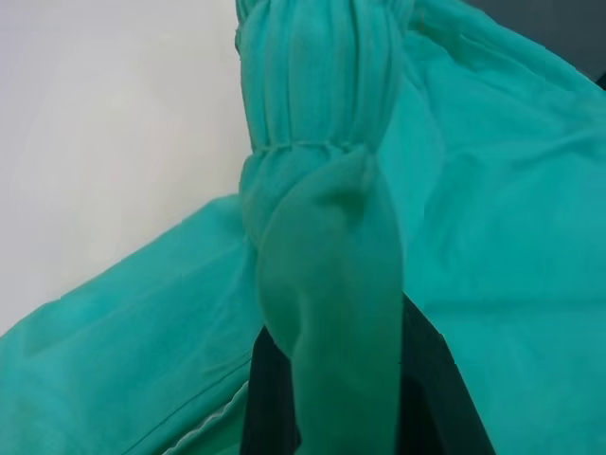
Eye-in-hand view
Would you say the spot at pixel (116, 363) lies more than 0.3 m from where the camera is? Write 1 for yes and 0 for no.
0
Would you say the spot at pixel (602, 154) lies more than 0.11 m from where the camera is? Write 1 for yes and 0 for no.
1
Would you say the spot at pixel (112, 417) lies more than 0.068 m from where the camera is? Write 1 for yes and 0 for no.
1
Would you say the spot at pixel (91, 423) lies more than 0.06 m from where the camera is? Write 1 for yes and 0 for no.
1
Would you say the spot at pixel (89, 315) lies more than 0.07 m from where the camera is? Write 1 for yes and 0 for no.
1
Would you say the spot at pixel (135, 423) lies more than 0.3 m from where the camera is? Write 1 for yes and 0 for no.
0
